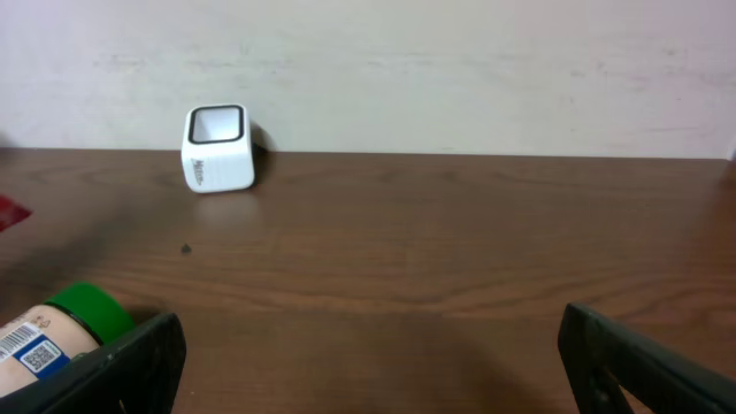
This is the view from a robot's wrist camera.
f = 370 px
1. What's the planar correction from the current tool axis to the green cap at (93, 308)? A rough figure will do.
0.18 meters left, then 0.09 meters down
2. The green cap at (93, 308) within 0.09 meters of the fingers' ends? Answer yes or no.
No
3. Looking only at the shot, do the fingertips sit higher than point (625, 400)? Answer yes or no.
Yes
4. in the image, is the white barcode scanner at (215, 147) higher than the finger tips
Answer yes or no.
Yes
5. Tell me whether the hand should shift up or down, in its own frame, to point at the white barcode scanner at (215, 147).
Down
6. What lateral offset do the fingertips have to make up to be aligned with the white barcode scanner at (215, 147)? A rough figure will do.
0.19 meters left
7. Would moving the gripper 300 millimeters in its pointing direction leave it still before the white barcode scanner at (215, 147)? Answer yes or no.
Yes
